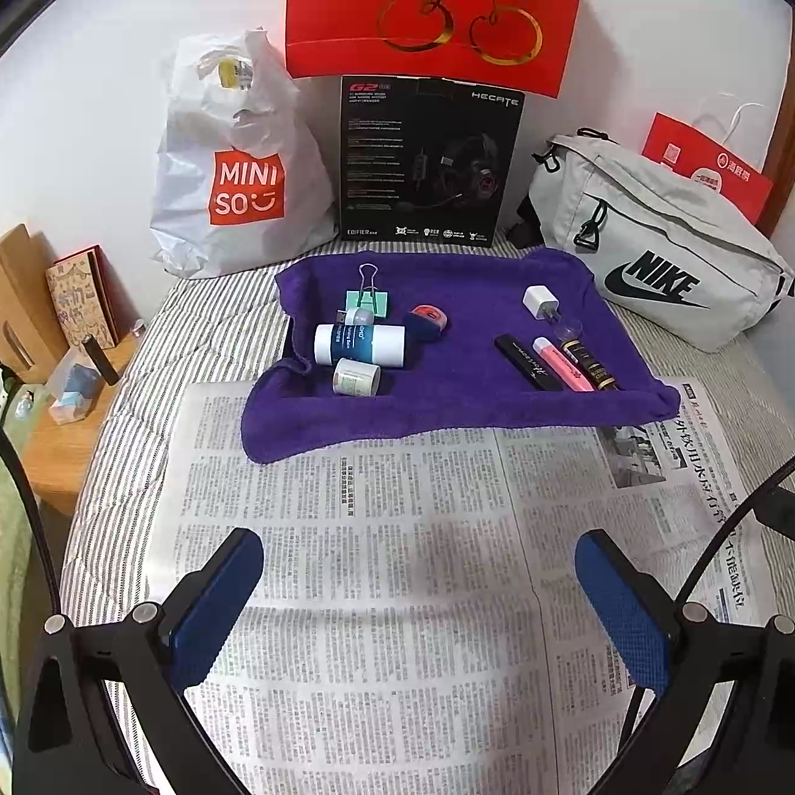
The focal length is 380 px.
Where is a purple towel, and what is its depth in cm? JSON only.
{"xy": [463, 404], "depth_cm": 27.5}
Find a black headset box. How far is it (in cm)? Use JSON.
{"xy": [428, 159], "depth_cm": 37.0}
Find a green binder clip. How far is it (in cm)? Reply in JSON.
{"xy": [369, 299], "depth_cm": 35.7}
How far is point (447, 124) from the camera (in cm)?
33.1
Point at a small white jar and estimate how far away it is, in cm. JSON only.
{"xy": [354, 376], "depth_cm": 28.6}
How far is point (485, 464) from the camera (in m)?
0.286
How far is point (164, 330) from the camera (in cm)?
34.8
